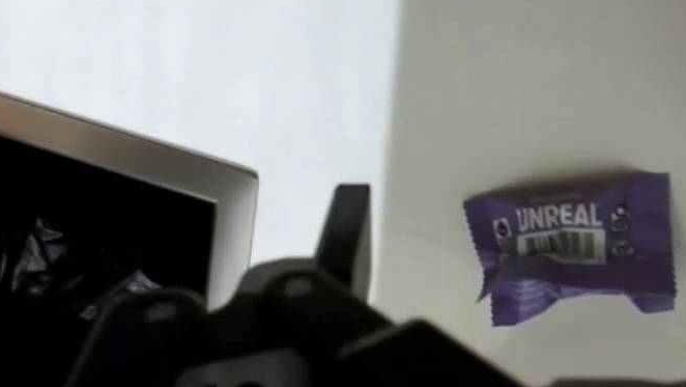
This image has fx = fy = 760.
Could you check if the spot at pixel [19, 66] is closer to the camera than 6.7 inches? No.
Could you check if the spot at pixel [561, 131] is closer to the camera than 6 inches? No.
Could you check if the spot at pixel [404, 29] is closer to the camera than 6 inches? No.
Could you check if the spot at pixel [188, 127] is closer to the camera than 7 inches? No.
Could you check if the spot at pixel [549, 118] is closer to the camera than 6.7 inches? No.
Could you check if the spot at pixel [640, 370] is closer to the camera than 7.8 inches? No.
